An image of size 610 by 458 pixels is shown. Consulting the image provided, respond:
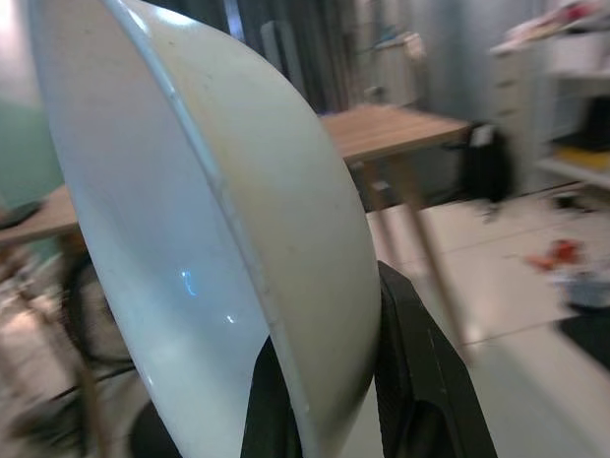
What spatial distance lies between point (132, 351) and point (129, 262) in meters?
0.042

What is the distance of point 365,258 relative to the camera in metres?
0.072

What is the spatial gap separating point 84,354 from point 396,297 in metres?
1.012

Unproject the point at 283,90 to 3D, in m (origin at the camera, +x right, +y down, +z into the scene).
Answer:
(-0.004, -0.026, 0.073)

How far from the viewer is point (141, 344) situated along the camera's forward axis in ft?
0.612

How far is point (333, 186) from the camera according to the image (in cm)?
7.0

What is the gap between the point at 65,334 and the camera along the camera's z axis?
2.956 feet

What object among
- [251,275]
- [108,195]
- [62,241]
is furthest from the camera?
[62,241]

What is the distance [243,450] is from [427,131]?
86.9 cm

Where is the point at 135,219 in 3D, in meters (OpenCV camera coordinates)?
(-0.076, -0.005, 0.176)

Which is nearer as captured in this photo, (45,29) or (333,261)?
(333,261)

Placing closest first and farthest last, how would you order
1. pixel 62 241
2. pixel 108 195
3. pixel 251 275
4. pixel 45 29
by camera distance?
pixel 251 275, pixel 45 29, pixel 108 195, pixel 62 241

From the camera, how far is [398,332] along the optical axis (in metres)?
0.070

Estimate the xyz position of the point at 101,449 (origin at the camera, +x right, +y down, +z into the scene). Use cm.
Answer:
(-52.7, 57.1, 103.0)

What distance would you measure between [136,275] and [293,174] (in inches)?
5.97

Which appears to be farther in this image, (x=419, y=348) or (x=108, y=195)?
(x=108, y=195)

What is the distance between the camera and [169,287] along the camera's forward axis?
188 mm

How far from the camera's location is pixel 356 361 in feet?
0.226

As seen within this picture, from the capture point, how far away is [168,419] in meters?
0.174

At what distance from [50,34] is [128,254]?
108mm

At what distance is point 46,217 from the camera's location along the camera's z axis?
2.831 ft

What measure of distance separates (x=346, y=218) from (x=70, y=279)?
101.8 cm

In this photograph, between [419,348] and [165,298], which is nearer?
[419,348]
